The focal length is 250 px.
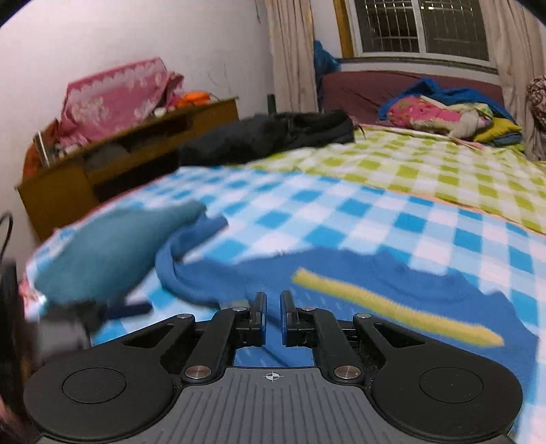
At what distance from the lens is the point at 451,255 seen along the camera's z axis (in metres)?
0.32

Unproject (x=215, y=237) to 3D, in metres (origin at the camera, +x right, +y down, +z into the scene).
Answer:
(-0.103, 0.002, 0.443)

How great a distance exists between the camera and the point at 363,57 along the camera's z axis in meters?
1.74

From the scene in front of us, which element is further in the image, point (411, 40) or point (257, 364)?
point (411, 40)

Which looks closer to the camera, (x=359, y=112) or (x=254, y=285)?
(x=254, y=285)

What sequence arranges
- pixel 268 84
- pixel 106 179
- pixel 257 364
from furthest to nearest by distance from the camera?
pixel 268 84 → pixel 106 179 → pixel 257 364

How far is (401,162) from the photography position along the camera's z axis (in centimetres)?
63.6

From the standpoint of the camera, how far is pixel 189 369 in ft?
0.19

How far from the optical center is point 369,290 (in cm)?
28.3

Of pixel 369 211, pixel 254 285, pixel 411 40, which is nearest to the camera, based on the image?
pixel 254 285

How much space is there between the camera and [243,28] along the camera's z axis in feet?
5.81

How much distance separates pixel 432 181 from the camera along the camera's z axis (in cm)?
52.0

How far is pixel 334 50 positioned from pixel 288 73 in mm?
508

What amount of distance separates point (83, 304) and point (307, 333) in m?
0.23

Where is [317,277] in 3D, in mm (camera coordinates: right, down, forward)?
(54, 51, 316)

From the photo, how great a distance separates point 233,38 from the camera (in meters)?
1.75

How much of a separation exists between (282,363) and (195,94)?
1717mm

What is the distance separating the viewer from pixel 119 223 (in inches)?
16.25

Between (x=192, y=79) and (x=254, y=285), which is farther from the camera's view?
(x=192, y=79)

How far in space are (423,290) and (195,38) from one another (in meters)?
2.21

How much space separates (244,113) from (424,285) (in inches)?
89.50

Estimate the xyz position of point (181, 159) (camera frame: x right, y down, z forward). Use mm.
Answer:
(-365, -304, 929)

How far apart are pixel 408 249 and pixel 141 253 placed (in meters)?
0.41
